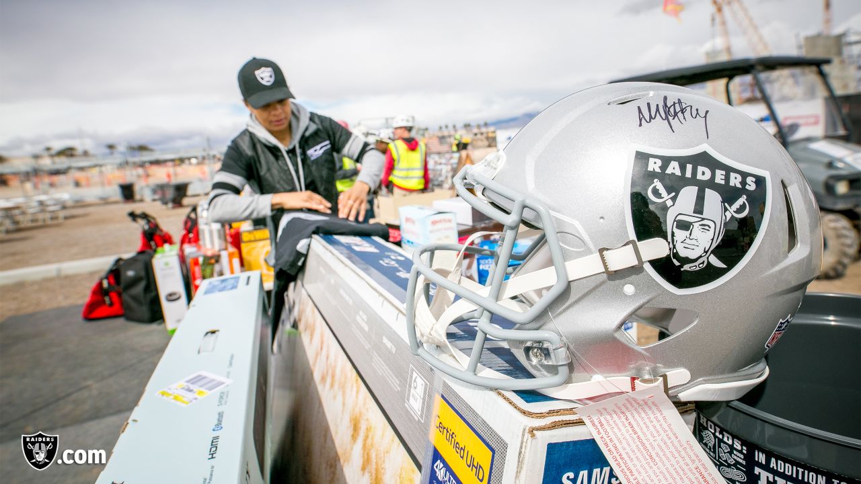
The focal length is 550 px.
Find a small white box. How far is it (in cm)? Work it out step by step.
Position in the image: (171, 287)
Endpoints: (165, 245), (175, 330)
Size in the image = √((175 − 165)² + (330 − 245)²) = 86 px
Physical size ≈ 47.9 cm
Depth = focal length × physical size ÷ size in the image = 550 × 47.9 ÷ 86 = 306.3 cm
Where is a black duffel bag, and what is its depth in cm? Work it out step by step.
Position in the image: (140, 288)
Endpoints: (135, 254), (144, 322)
Size in the image = √((144 − 135)² + (322 − 254)²) = 69 px
Physical size ≈ 40.4 cm
Depth = focal length × physical size ÷ size in the image = 550 × 40.4 ÷ 69 = 322.0 cm
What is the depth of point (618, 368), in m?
0.867
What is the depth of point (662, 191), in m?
0.829
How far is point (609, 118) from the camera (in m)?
0.879
